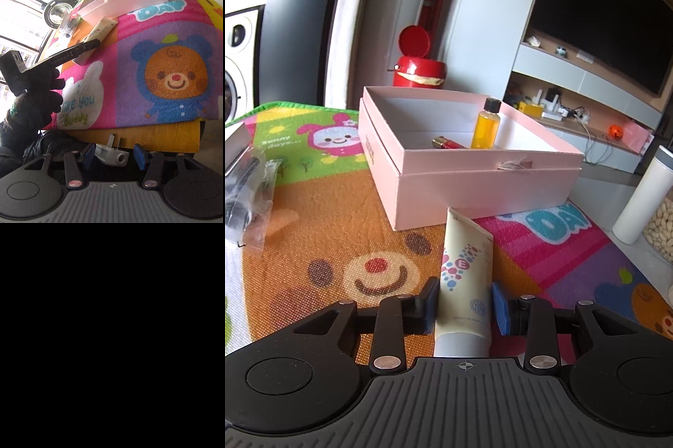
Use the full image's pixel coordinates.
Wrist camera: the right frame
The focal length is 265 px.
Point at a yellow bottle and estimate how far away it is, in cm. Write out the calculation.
Pixel: (486, 128)
Endpoints: (476, 122), (498, 127)
Apparent size = √((498 - 476)² + (127 - 122)²) = 23 px
True size ≈ 2.9 cm
Depth = focal length × true size / apparent size = 265 × 2.9 / 23 = 33.4 cm
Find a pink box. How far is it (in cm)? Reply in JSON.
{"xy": [485, 187], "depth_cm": 21.8}
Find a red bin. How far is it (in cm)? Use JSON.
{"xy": [418, 70], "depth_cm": 103.4}
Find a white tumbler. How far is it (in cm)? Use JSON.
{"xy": [646, 197], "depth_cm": 45.3}
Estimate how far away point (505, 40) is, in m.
1.36
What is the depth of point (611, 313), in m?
0.08
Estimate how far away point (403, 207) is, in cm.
19.2
